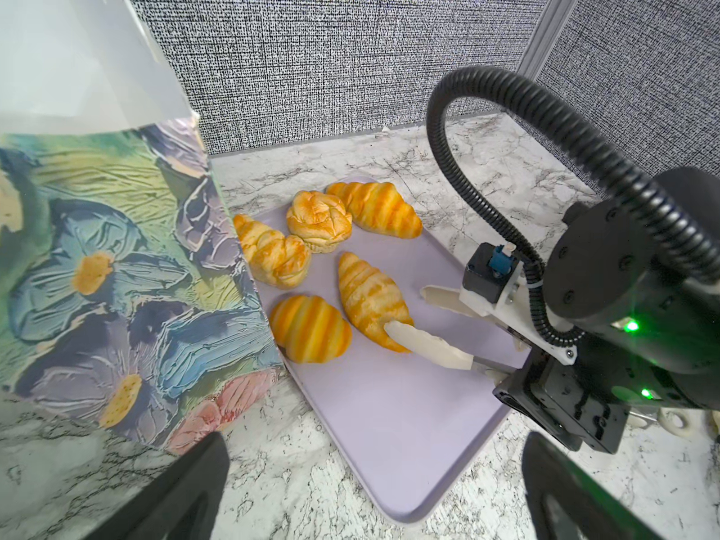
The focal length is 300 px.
Tell me how far into the scene pixel [699, 487] sits, measured from the camera. [centimetres] Digits only.
31.1
Out of pixel [539, 75] and pixel [33, 233], which one is the farther away?
pixel [539, 75]
Note to self: check how much farther pixel [368, 105] is from the camera than pixel [374, 483]. [centimetres] Digits only.
32.7
Can you estimate how far pixel [33, 233] is from pixel [392, 227] (centimetres)? Digits only.
36.9
What depth would a depth sensor at the camera report for pixel [338, 212] (centimetres)? Digits only.
40.5
Report the depth value at pixel [392, 227]. [centimetres] Digits only.
43.7
